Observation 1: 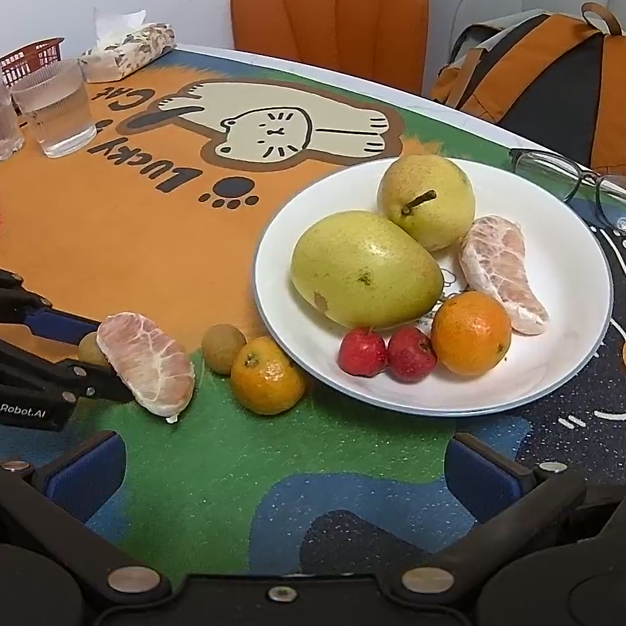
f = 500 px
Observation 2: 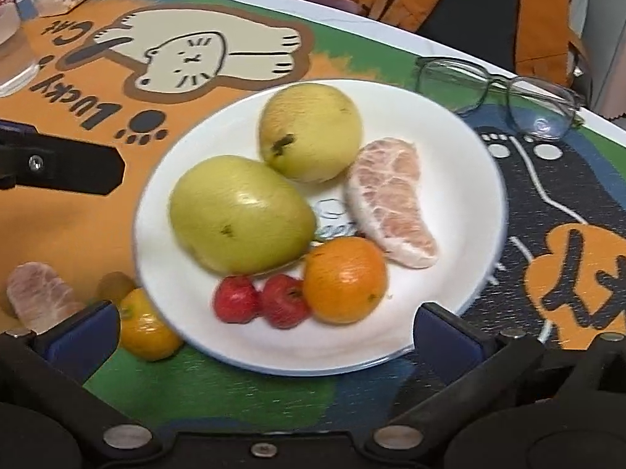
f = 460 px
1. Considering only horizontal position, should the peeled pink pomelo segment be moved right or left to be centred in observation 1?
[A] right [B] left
A
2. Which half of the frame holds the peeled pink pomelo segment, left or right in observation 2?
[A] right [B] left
B
